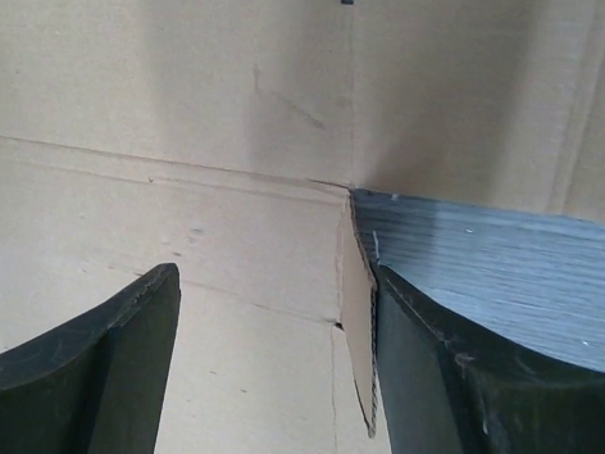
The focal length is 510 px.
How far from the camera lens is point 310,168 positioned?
0.180 metres

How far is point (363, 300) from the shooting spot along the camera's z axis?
0.160 meters

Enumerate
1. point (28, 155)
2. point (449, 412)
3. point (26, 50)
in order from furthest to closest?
1. point (28, 155)
2. point (26, 50)
3. point (449, 412)

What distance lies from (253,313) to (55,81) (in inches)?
5.22

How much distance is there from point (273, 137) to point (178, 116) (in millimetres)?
40

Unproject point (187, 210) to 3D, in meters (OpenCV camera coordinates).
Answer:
(-0.049, -0.007, 0.214)

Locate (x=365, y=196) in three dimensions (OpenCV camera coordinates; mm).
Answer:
(22, -11, 178)

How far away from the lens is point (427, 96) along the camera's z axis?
151 mm

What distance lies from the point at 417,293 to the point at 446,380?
0.037 meters

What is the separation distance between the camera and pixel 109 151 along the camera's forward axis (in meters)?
0.212

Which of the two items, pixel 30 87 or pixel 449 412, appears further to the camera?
pixel 30 87

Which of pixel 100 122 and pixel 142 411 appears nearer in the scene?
pixel 142 411

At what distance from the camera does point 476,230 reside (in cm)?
16.9

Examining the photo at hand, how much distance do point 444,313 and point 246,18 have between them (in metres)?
0.110

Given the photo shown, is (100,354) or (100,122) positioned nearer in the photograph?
(100,354)

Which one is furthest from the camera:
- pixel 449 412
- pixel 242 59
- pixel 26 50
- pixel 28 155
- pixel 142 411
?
pixel 28 155

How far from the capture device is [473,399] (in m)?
0.071

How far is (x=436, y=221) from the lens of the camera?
173mm

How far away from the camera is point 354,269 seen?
0.173 metres

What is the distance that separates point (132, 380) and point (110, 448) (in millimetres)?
15

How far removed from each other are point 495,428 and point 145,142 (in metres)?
0.174

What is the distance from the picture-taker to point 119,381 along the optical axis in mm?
95

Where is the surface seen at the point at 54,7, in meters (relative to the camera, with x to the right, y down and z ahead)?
(-0.094, -0.083, 0.182)
